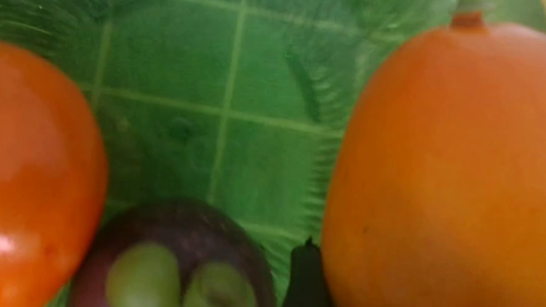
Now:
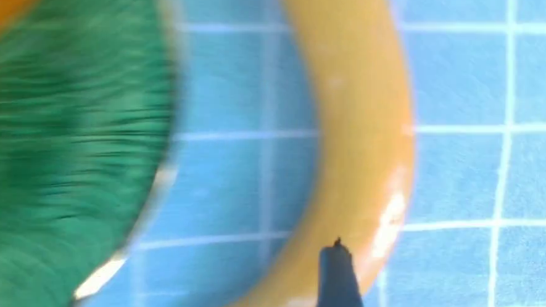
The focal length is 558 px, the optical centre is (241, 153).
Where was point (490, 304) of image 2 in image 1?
out of view
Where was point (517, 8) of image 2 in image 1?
out of view
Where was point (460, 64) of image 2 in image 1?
out of view
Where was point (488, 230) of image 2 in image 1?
out of view
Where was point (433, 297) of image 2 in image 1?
out of view
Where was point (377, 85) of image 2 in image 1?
out of view
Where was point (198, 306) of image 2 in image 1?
out of view
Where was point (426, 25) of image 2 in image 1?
out of view
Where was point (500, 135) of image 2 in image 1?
out of view
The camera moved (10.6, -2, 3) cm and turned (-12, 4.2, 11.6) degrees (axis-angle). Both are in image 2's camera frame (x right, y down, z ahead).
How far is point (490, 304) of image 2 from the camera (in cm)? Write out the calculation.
Same point in image 1: out of view, so can't triangulate
Depth ~ 23.4 cm
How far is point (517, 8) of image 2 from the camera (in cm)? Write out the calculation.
Same point in image 1: out of view, so can't triangulate
Depth ~ 22.0 cm
